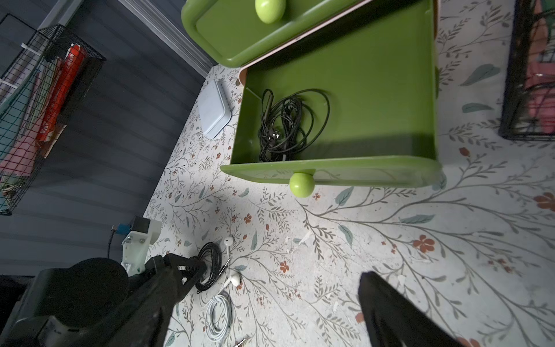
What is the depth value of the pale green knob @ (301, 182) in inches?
6.9 in
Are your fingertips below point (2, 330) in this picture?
No
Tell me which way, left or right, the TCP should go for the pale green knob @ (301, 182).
Right
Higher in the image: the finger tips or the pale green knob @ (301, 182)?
The pale green knob @ (301, 182)
